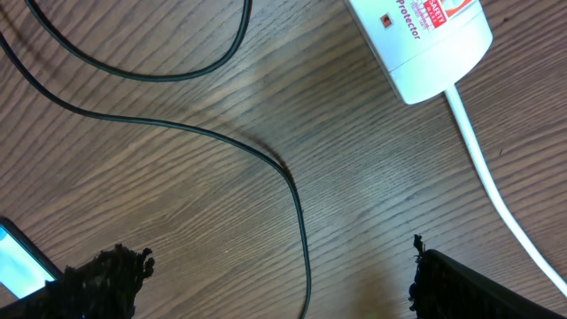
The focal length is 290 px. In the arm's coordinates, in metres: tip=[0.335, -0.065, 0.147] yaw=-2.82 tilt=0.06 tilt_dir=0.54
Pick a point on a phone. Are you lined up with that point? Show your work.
Phone: at (28, 269)
Spot straight below the gripper: (293, 119)
Offset right in the picture ~ -0.298 m
Offset up in the picture ~ -0.182 m
Picture right, in the arm's axes = (cos(yaw), sin(yaw)) = (cos(-2.82), sin(-2.82)) = (-0.949, -0.316)
Picture up, in the arm's axes = (-sin(yaw), cos(yaw)) = (0.316, -0.949)
Move = offset right * picture right + offset up * picture up = -0.298 * (-0.949, -0.316) + (-0.182) * (0.316, -0.949) = (0.225, 0.267) m
New position = tip + move = (0.335, -0.065) + (0.225, 0.267) = (0.560, 0.202) m
Distance to move = sqrt(0.225**2 + 0.267**2) = 0.349 m
Lined up (within 0.02 m)? 0.349 >= 0.02, so no
